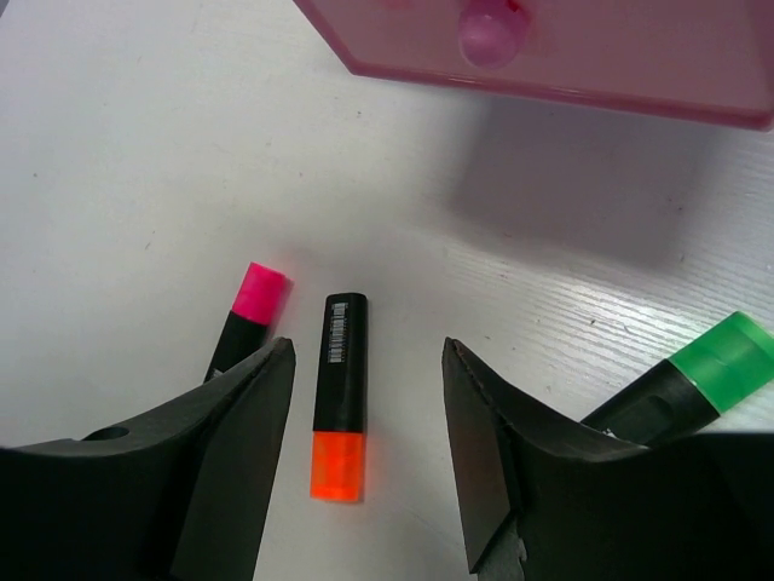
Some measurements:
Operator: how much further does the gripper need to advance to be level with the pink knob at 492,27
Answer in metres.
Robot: 0.054 m
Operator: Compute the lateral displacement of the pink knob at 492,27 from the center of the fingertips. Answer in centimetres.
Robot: right: 3.4 cm
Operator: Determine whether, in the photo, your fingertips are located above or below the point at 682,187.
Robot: below
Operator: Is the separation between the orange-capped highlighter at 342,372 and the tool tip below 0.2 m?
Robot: yes
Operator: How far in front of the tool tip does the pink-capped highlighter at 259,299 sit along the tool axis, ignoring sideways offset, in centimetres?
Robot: 9.4 cm
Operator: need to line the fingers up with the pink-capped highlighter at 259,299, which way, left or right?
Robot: left
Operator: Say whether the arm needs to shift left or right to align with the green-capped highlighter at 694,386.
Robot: right
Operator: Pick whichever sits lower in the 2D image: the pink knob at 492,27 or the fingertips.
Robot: the fingertips
